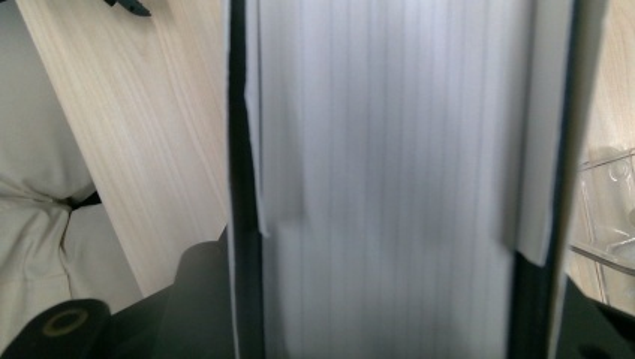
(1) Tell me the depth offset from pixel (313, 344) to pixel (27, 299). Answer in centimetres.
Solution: 24.2 centimeters.
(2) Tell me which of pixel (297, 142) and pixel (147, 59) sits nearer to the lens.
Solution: Pixel (297, 142).
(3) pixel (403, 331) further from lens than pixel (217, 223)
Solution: No.
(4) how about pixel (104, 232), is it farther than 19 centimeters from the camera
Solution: Yes.
